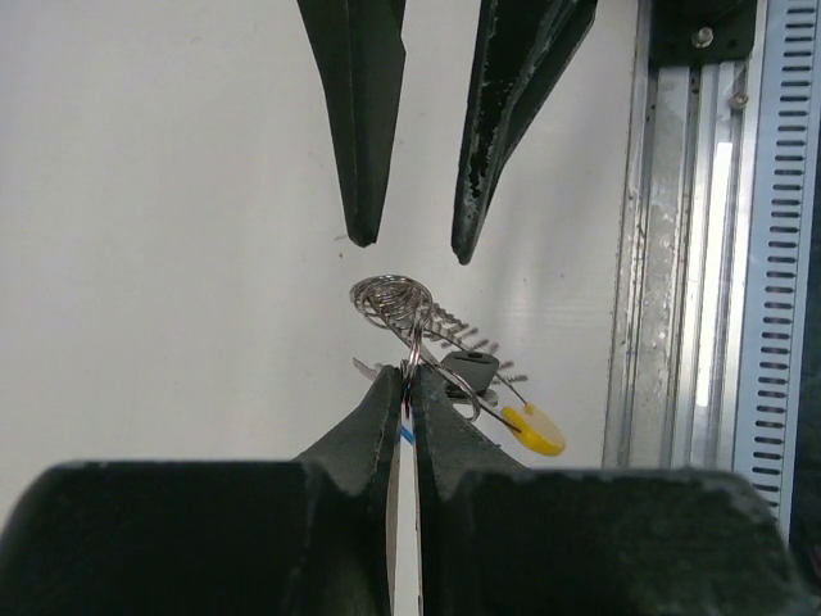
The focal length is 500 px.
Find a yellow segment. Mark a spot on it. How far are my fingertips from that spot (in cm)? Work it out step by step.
Where the fingertips would meet: pixel (411, 374), depth: about 14.9 cm
Yellow segment: pixel (540, 435), depth: about 39.6 cm
Ahead = object depth - fingertip depth = 39.6 - 14.9 = 24.7 cm
Right of the fingertips: about 10.2 cm
Down from the fingertips: about 7.9 cm
Straight-line distance = sqrt(ahead^2 + right^2 + down^2) = sqrt(24.7^2 + 10.2^2 + 7.9^2) = 27.9 cm
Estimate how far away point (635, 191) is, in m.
0.388
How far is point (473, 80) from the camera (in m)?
0.101
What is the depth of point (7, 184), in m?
0.563
